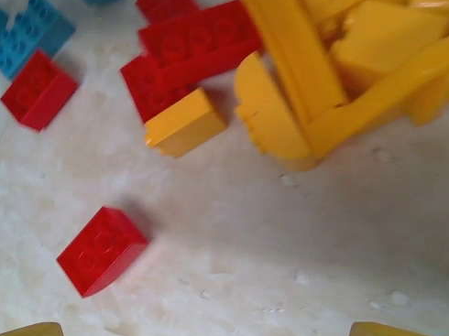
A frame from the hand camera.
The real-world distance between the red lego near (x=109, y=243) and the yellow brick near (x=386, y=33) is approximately 7 inches.
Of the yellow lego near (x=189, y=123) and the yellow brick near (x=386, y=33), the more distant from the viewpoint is the yellow lego.
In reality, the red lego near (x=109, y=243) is 2 inches wide.
